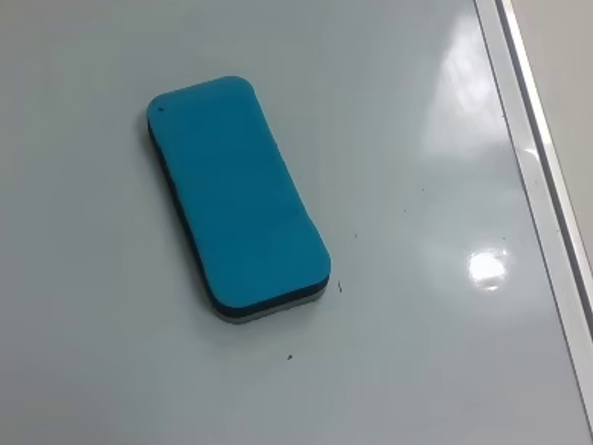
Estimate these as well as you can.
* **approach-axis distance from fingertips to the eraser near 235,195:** 0.254 metres
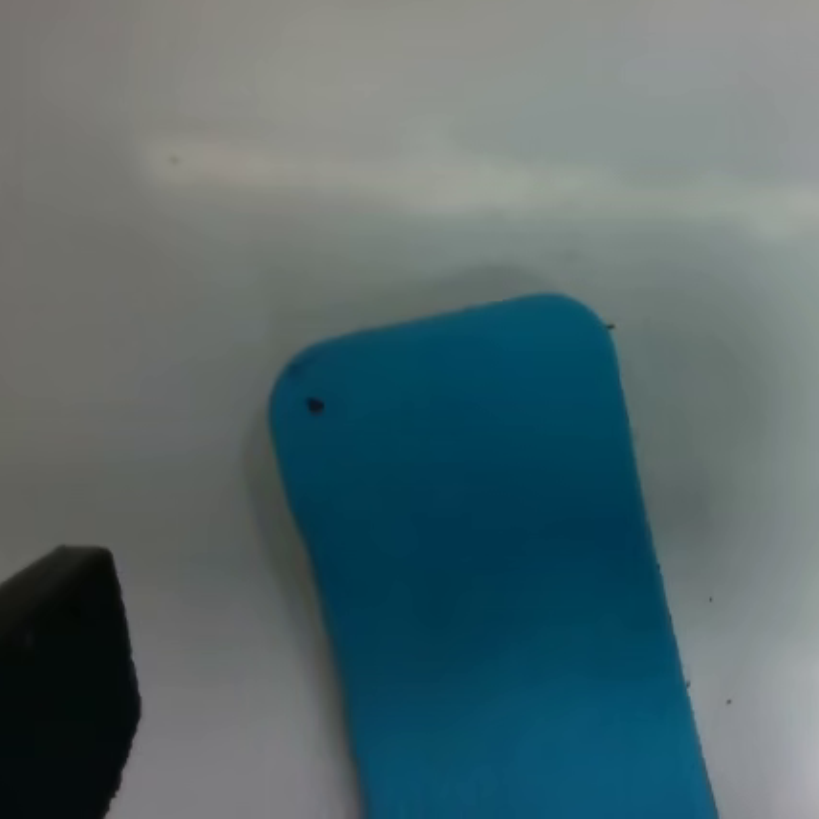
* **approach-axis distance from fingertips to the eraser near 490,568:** 0.049 metres
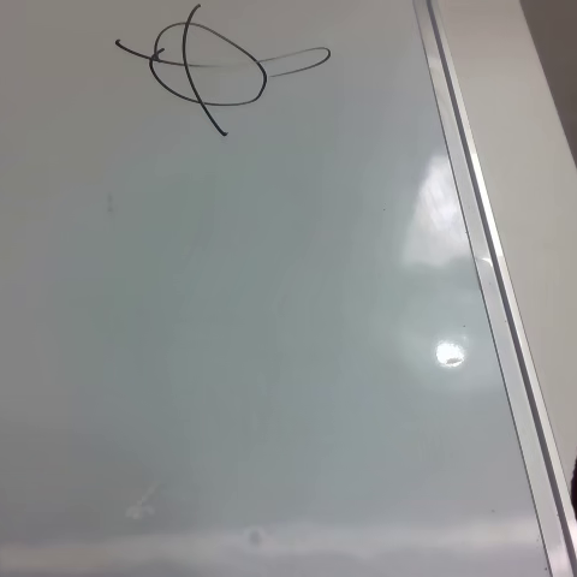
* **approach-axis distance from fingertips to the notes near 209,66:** 0.428 metres
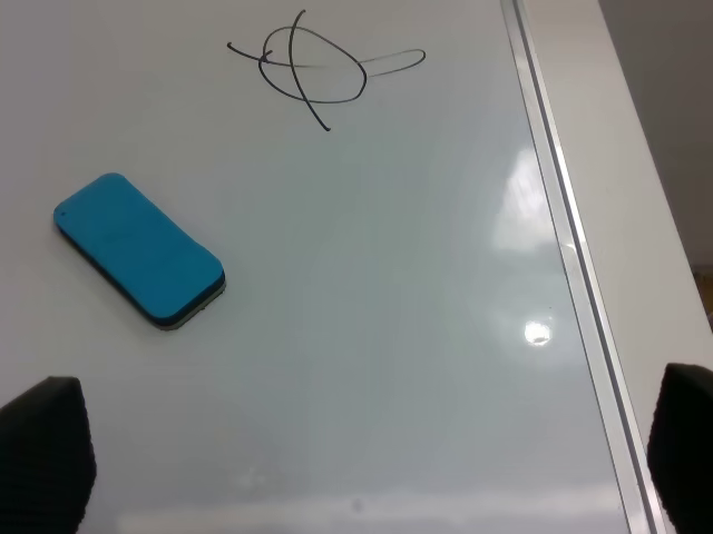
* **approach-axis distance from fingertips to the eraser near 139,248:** 0.273 metres
